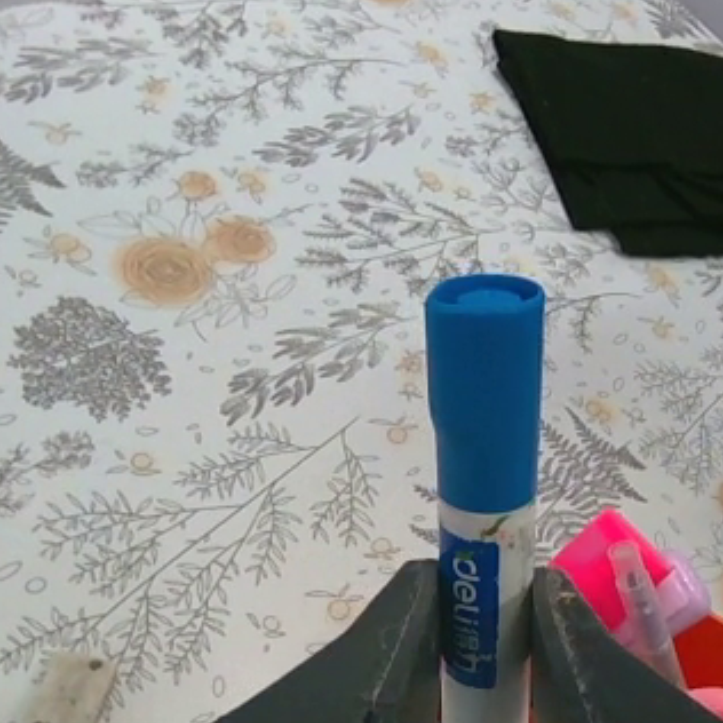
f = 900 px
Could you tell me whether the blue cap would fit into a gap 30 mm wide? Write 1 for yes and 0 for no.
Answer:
1
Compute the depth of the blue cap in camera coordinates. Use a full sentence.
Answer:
The z-distance from the camera to the blue cap is 111 mm.
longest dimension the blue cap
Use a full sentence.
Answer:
The length of the blue cap is about 32 mm.
